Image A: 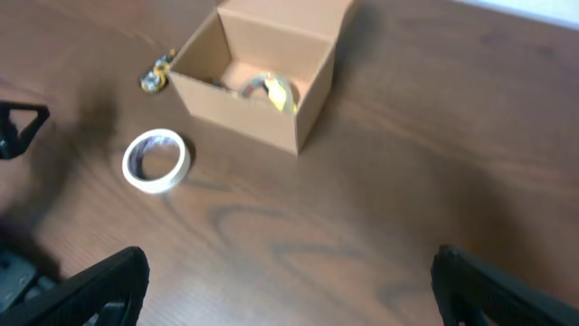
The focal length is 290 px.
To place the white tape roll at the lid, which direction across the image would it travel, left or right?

right

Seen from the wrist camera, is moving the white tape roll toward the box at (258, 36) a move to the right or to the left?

right

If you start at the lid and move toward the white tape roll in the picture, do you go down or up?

down

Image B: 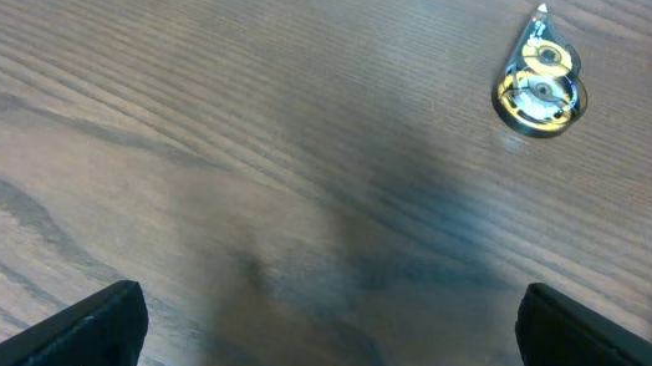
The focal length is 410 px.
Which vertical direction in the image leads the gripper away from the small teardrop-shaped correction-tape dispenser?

down

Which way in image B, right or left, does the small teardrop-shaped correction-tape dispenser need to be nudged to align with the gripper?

left

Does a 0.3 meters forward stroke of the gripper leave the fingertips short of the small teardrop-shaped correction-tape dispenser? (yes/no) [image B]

no

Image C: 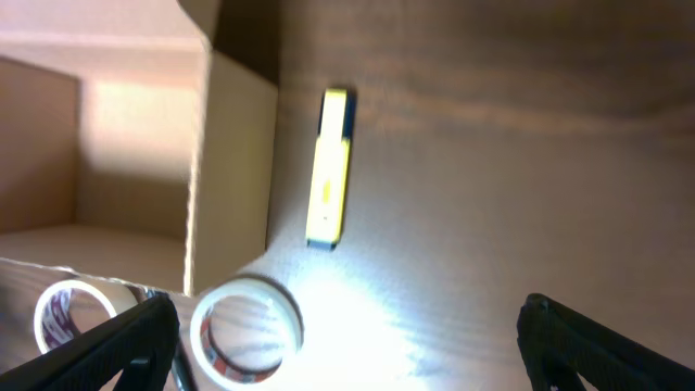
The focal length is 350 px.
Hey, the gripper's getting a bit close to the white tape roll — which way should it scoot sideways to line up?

left

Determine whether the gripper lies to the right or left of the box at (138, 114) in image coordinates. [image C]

right

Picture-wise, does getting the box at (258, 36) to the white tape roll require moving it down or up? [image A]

down

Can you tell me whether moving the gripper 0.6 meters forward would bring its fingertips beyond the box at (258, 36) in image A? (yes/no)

yes

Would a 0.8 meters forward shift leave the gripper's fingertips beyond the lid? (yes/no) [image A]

yes

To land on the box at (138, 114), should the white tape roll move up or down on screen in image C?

up

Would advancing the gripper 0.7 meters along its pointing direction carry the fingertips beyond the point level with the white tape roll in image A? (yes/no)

yes

